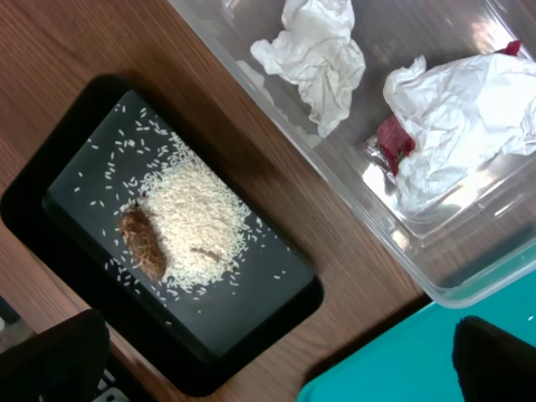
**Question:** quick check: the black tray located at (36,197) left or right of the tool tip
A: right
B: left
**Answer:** B: left

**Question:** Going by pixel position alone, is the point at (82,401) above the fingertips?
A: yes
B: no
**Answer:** B: no

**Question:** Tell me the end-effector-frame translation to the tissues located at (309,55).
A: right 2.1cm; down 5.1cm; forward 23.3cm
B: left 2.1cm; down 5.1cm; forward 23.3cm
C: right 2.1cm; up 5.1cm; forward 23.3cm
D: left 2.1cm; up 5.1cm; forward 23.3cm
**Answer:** C: right 2.1cm; up 5.1cm; forward 23.3cm

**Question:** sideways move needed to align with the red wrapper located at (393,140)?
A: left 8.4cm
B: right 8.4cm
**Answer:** B: right 8.4cm

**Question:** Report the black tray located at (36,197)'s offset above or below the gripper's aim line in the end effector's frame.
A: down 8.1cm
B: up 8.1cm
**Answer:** A: down 8.1cm

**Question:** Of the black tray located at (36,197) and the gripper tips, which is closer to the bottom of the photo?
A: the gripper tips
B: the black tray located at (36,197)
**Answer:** A: the gripper tips

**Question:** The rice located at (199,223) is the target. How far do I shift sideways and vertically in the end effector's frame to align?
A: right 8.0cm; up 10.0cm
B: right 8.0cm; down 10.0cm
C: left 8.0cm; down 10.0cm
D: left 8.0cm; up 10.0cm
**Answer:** C: left 8.0cm; down 10.0cm

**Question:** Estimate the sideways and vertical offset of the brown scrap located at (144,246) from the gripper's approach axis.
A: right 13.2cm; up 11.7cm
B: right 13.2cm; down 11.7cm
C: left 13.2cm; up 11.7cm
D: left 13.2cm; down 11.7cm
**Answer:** D: left 13.2cm; down 11.7cm

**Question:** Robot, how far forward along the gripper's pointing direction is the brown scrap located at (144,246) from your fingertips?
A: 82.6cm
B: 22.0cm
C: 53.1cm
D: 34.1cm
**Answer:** B: 22.0cm

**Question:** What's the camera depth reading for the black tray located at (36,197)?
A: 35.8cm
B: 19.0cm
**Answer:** A: 35.8cm

